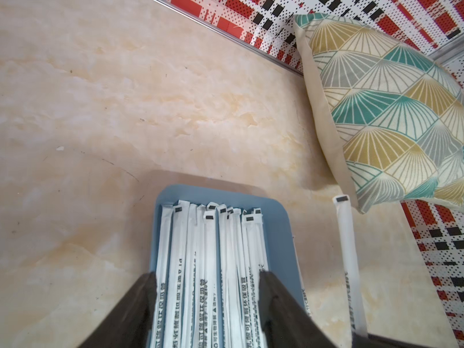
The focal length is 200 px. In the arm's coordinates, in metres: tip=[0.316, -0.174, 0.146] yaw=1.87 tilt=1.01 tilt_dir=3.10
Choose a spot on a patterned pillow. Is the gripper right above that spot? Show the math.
Patterned pillow: at (395, 119)
Spot straight below the gripper: (146, 278)
Gap right in the image: about 0.335 m
Gap up in the image: about 0.211 m
Image right, in the arm's axes = (cos(yaw), sin(yaw)) = (cos(1.87), sin(1.87)) = (-0.295, 0.956)
Image up, in the arm's axes = (-sin(yaw), cos(yaw)) = (-0.956, -0.295)
Move = gap right * image right + gap up * image up = 0.335 * (-0.295, 0.956) + 0.211 * (-0.956, -0.295) = (-0.301, 0.258) m
Goal = tip + move = (0.316, -0.174) + (-0.301, 0.258) = (0.015, 0.084) m
Length of the move = sqrt((-0.301)^2 + 0.258^2) = 0.396 m
Lined up (within 0.02 m)? 0.396 >= 0.02, so no
